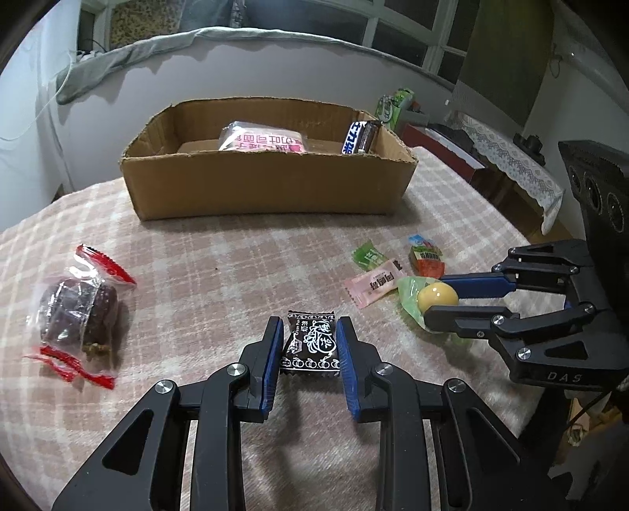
Input: Who is nearer to the camera, the black candy packet at pixel (311, 346) or the open cardboard box?
Output: black candy packet
Input: Of the pink packet at pixel (263, 138) and the pink sachet at pixel (374, 285), which lies nearer to the camera?
Output: pink sachet
Input: What's farther from the viewpoint: the chocolate bar or the green sachet at pixel (368, 256)?
Output: chocolate bar
Input: Distance, the open cardboard box at pixel (267, 185) to the pink sachet at pixel (374, 285) in inches? No need to be exact. Digits only.
Output: 4
Input: How much jaw opening does the green sachet at pixel (368, 256) require in inches? No need to be exact. Digits only.
Output: 1
